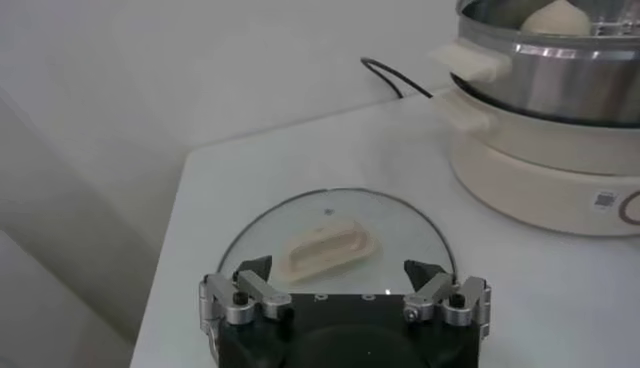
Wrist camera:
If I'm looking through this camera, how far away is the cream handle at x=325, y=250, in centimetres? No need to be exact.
Its depth is about 37 cm.
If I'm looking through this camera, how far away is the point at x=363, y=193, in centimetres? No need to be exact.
Its depth is about 47 cm.
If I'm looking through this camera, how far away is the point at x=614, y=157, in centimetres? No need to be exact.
Its depth is about 29 cm.
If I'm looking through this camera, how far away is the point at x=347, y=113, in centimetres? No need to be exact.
Its depth is about 68 cm.
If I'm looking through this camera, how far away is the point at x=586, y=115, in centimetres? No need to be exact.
Its depth is about 28 cm.
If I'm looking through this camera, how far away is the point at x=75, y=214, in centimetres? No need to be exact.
Its depth is about 69 cm.
